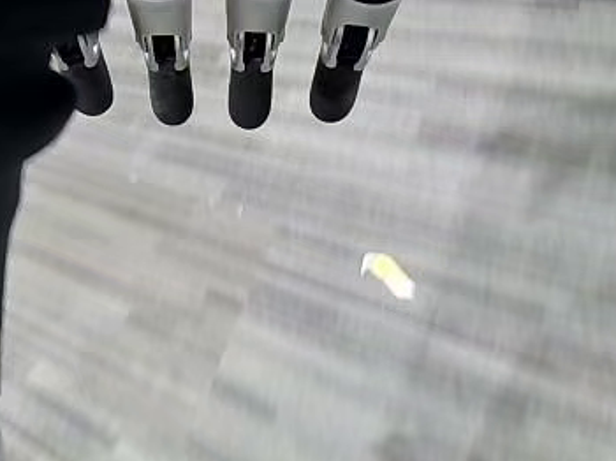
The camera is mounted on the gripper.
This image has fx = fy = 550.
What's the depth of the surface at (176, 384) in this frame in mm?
around 687 mm

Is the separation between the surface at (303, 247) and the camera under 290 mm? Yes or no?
no

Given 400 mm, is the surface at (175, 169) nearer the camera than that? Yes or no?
no

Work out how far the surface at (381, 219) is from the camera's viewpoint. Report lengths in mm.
around 720 mm

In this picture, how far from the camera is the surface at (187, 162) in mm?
around 816 mm

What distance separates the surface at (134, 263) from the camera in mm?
around 769 mm

